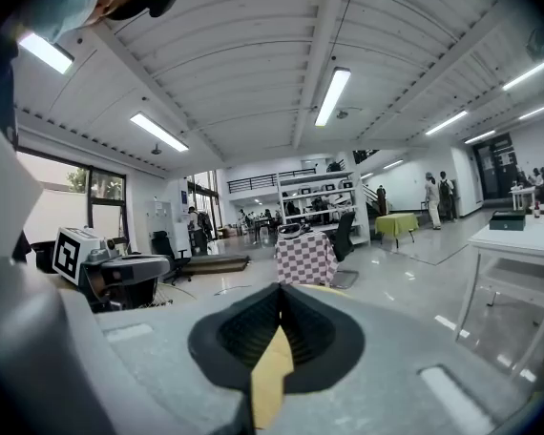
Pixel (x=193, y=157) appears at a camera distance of 137 in.
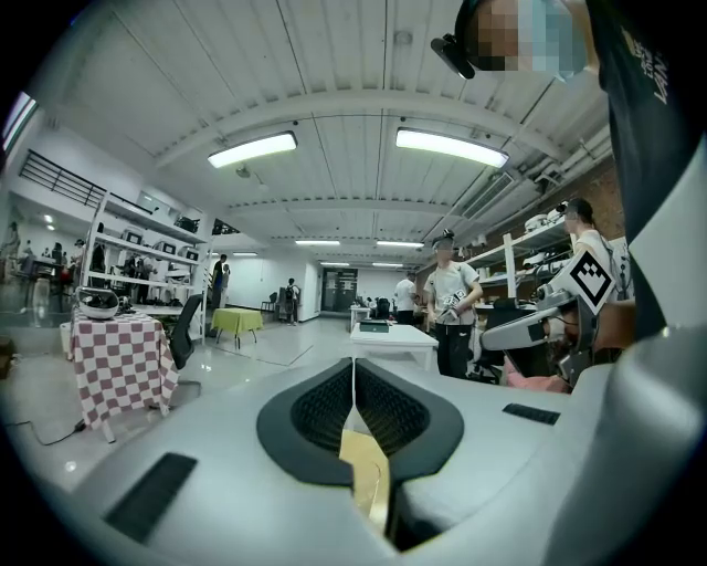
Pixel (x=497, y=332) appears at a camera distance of 7 in.
